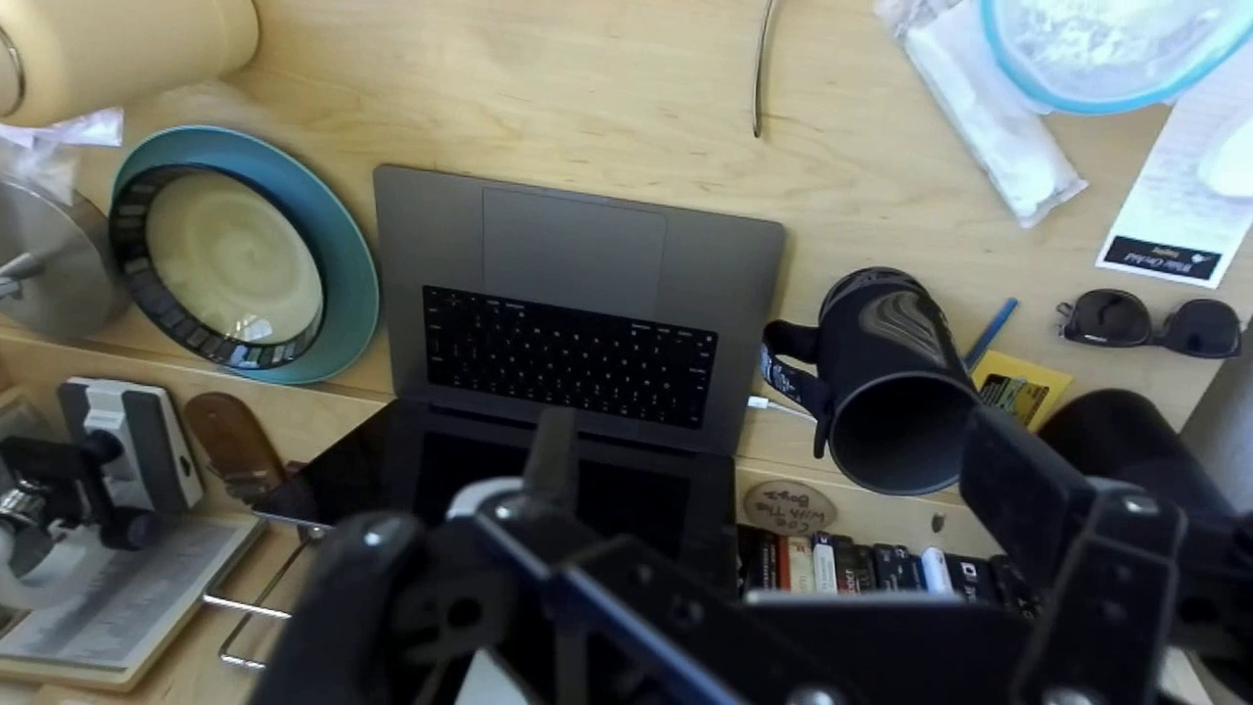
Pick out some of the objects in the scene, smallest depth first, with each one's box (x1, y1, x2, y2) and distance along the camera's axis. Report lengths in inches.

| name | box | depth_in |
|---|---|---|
| clear container with blue rim | [975, 0, 1253, 115] | 17.3 |
| black mug | [761, 267, 980, 494] | 17.9 |
| white plastic packet | [875, 0, 1088, 228] | 19.8 |
| black sunglasses | [1057, 289, 1242, 358] | 22.4 |
| yellow card | [972, 351, 1073, 432] | 25.2 |
| teal plate | [114, 125, 380, 385] | 25.9 |
| white plastic packet | [0, 108, 123, 205] | 26.0 |
| gray laptop | [374, 165, 785, 455] | 26.1 |
| metal pot lid | [0, 179, 129, 338] | 28.0 |
| book | [946, 554, 1000, 604] | 28.4 |
| book | [855, 544, 875, 593] | 28.6 |
| book | [872, 543, 900, 590] | 28.8 |
| book | [812, 532, 839, 592] | 29.4 |
| book | [786, 537, 815, 593] | 29.6 |
| book | [832, 536, 860, 594] | 29.6 |

